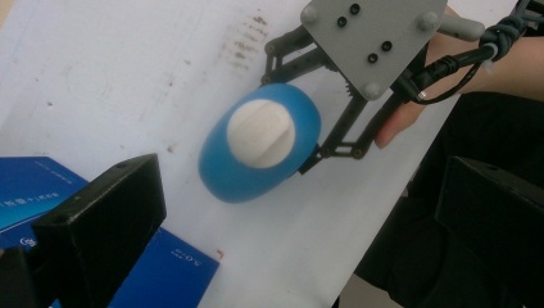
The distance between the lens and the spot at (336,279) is 12.8 inches.
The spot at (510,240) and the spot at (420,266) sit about 16.7 inches from each other.
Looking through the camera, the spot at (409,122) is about 7.2 inches away.
